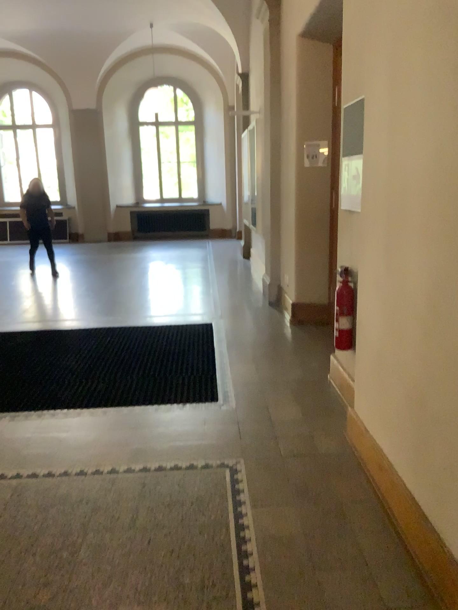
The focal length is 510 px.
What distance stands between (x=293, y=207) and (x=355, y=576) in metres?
3.49

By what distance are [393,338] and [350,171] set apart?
1.24 m

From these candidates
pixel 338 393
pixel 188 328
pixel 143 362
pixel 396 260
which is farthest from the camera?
pixel 188 328

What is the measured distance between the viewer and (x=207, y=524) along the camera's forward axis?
7.02 feet

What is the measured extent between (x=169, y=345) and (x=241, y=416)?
4.76 feet

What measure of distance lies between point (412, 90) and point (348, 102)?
126 cm

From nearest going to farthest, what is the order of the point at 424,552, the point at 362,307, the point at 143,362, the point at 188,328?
the point at 424,552 → the point at 362,307 → the point at 143,362 → the point at 188,328

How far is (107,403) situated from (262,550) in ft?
5.44

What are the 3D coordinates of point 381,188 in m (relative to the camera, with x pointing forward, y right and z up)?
(2.21, 0.66, 0.48)

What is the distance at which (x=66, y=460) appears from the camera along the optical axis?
265 centimetres

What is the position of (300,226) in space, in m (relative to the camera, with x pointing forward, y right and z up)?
(4.85, 0.69, 0.68)

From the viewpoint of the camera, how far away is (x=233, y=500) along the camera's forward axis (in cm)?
230

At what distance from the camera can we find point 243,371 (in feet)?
12.4

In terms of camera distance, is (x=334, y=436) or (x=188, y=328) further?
(x=188, y=328)

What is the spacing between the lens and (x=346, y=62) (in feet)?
10.3

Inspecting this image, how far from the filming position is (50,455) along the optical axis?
2699 mm

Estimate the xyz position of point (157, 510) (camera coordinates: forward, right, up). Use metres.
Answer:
(2.24, -0.31, -0.93)

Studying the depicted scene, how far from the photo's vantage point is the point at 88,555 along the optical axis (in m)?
1.97

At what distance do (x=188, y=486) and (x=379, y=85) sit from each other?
201cm

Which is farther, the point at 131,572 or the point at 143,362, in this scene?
the point at 143,362

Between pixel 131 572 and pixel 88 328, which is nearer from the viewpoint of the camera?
pixel 131 572

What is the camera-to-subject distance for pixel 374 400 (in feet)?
7.86

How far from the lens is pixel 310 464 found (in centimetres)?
256
